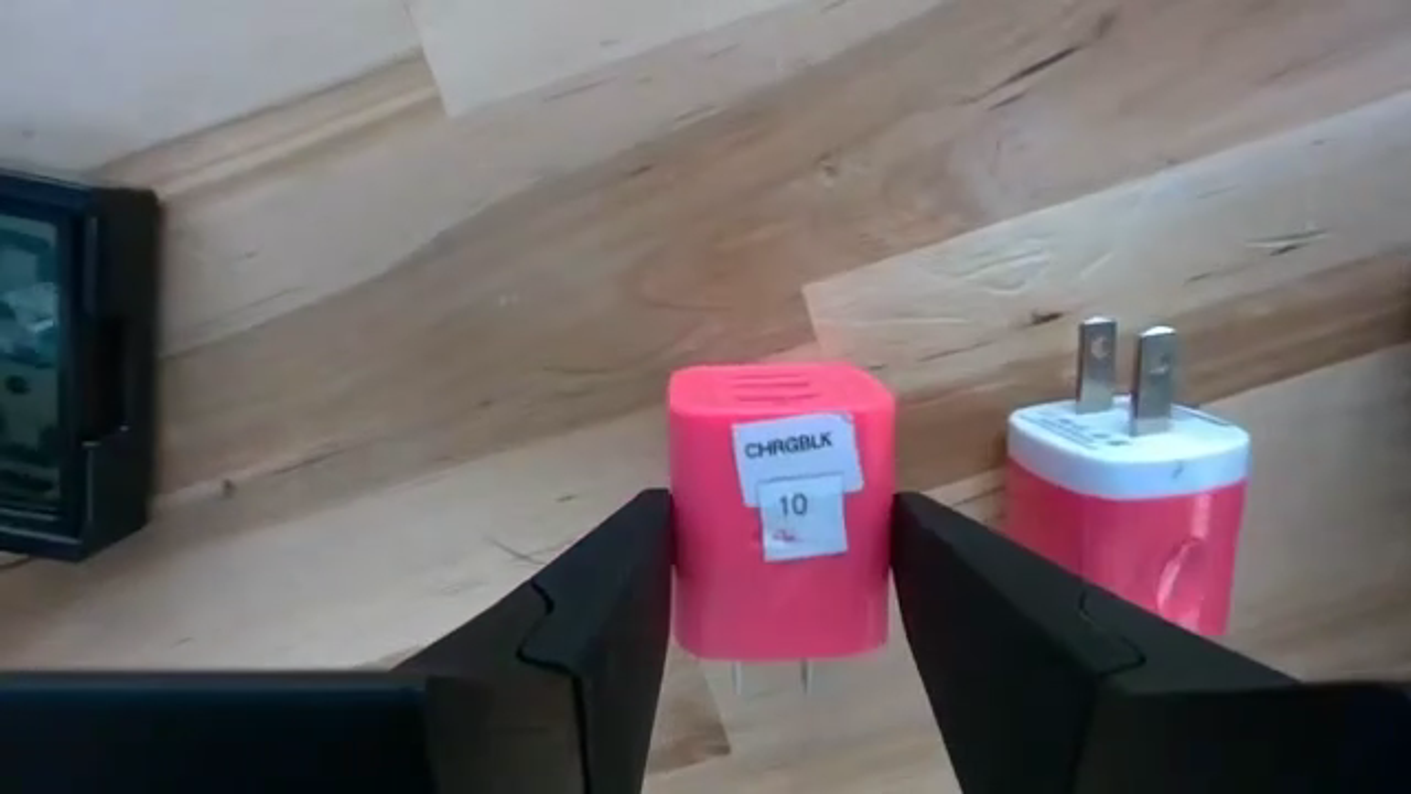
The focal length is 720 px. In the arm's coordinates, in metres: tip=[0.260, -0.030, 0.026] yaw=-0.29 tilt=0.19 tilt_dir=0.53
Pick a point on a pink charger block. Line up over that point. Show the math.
Pink charger block: at (783, 508)
Going straight down, the gripper lands at: (775, 527)
Error right in the image ≈ -0.001 m
Error up in the image ≈ 0.007 m
Image right, in the arm's axes = (cos(yaw), sin(yaw)) = (cos(-0.29), sin(-0.29)) = (0.958, -0.286)
Image up, in the arm's axes = (-sin(yaw), cos(yaw)) = (0.286, 0.958)
Move = error right · image right + error up · image up = -0.001 · (0.958, -0.286) + 0.007 · (0.286, 0.958) = (0.001, 0.007) m
New position = tip + move = (0.260, -0.030) + (0.001, 0.007) = (0.261, -0.023) m
Distance to move = √(0.001² + 0.007²) = 0.007 m
Lined up already (within 0.02 m)? 0.007 < 0.02, so yes
